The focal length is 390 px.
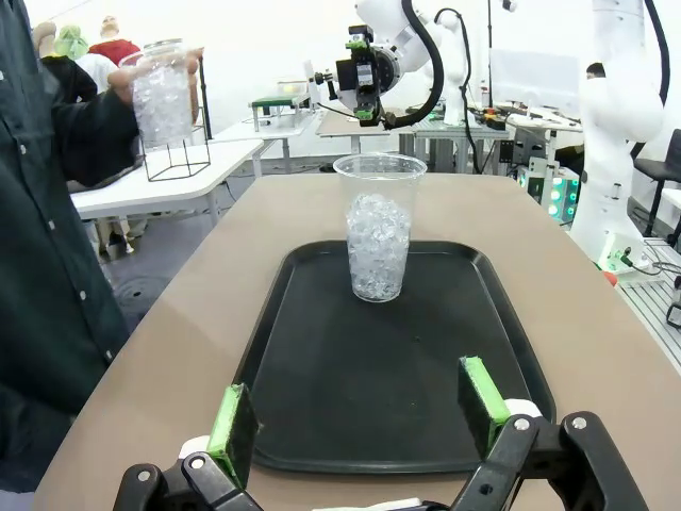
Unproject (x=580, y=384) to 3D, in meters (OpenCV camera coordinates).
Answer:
(0.221, 0.113, 0.296)

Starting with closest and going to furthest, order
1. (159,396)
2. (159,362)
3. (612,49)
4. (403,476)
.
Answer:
(403,476) < (159,396) < (159,362) < (612,49)

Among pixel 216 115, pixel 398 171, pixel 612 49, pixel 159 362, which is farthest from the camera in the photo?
pixel 216 115

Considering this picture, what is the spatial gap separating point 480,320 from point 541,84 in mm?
2247

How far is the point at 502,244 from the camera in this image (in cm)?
53.7

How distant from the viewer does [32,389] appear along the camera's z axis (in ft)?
1.04

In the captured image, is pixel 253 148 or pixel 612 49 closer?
pixel 612 49

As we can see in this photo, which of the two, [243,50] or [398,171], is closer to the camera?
[398,171]

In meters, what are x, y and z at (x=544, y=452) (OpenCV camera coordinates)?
(0.056, 0.053, 0.087)

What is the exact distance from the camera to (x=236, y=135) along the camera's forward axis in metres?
2.25

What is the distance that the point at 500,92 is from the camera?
2.22m

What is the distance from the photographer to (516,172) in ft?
8.01

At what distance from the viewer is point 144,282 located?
4.754ft

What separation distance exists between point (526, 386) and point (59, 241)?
0.52 metres

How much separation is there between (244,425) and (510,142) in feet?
7.97

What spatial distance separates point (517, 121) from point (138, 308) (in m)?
2.25

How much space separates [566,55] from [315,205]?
6.802 ft

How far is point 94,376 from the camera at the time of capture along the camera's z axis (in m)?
0.40

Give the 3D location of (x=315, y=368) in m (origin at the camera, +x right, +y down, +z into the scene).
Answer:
(-0.024, 0.098, 0.344)

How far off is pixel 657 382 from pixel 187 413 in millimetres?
445

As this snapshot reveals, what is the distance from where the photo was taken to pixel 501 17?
2.51 m

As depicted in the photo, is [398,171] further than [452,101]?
No

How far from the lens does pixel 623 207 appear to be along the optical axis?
2.061 ft
